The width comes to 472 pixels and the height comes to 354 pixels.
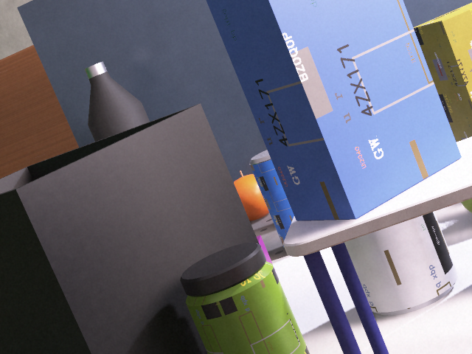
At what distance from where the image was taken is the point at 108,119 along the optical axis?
1224 mm

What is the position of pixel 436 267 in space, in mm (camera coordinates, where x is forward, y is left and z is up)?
(678, -163, -73)

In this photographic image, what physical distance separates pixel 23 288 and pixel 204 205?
6.56 inches

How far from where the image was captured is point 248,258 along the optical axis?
62.4 centimetres

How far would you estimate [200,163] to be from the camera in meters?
0.72

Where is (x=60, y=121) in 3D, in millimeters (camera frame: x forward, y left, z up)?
(1739, 366, 116)

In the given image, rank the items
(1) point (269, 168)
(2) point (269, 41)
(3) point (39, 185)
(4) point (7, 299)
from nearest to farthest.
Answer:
(2) point (269, 41), (3) point (39, 185), (4) point (7, 299), (1) point (269, 168)

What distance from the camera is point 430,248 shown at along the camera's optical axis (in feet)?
2.22

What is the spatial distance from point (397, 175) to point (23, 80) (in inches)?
54.03

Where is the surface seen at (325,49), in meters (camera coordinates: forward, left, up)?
(0.469, -0.050, 0.072)

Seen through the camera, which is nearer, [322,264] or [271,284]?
[322,264]

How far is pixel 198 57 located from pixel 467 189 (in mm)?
911

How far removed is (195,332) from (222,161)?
15.3 cm

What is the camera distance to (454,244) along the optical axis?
2.631ft

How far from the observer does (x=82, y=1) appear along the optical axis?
1.34 meters

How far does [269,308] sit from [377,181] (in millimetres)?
183

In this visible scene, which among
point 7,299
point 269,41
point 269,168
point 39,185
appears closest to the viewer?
point 269,41

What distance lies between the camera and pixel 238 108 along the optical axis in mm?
1325

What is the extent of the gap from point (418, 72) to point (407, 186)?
0.07 metres

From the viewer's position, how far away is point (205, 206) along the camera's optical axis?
715 millimetres

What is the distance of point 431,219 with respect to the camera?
684 millimetres

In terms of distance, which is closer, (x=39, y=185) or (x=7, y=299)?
(x=39, y=185)

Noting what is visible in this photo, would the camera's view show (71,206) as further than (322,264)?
Yes
